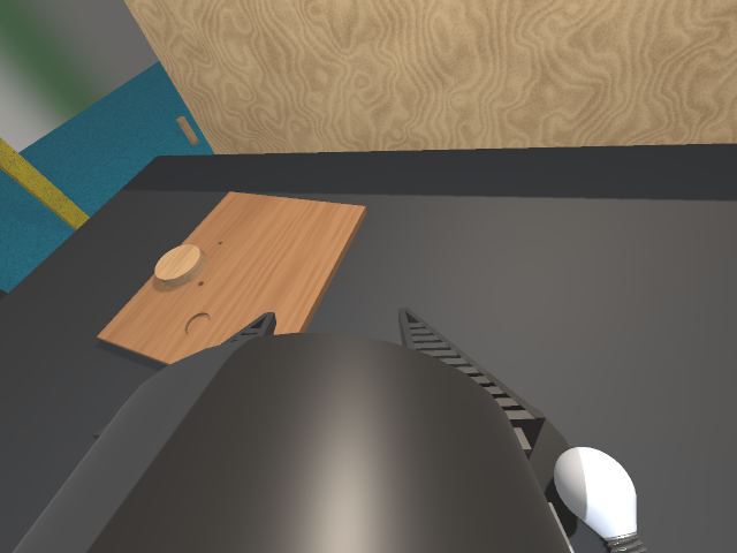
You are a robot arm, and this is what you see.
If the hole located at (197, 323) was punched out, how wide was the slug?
2.2 cm

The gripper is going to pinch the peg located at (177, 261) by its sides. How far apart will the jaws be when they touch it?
4.3 cm

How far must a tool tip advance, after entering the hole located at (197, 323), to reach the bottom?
0.3 cm

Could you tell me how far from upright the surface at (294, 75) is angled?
0 degrees

